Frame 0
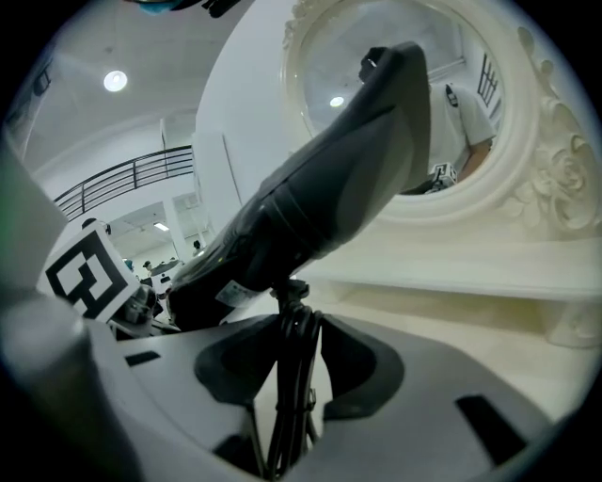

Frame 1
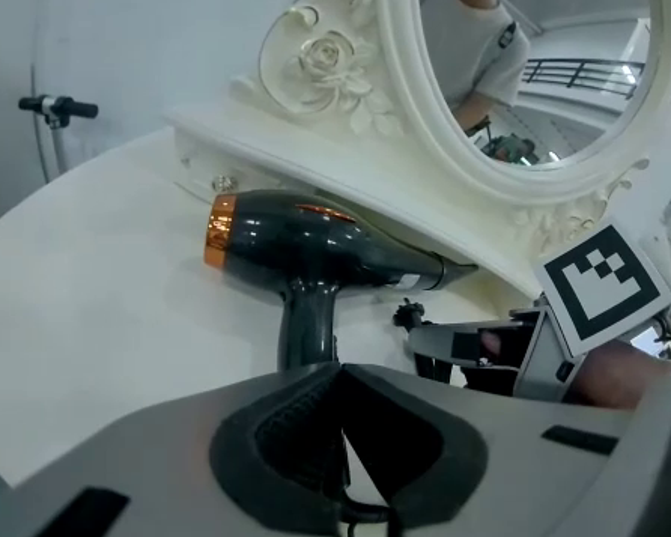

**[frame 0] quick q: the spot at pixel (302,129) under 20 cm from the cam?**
no

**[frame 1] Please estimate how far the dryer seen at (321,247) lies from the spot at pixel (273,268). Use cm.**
~3.6 cm

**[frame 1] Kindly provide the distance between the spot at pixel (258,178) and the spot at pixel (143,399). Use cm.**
~21.6 cm

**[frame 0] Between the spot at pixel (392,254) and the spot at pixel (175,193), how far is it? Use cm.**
~379.5 cm

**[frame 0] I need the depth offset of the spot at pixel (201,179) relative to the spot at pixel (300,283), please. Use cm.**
~73.3 cm

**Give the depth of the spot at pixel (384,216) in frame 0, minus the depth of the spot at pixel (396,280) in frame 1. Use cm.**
4.3 cm

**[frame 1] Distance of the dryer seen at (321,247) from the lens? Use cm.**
~15.6 cm

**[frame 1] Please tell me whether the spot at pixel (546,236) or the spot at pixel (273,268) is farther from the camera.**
the spot at pixel (546,236)

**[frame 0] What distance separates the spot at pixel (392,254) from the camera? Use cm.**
~26.0 cm

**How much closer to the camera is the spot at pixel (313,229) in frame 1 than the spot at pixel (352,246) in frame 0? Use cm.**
19.6 cm

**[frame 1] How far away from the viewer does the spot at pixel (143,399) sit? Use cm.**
~11.8 cm

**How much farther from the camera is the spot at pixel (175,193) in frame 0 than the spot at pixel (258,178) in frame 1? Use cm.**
219.3 cm

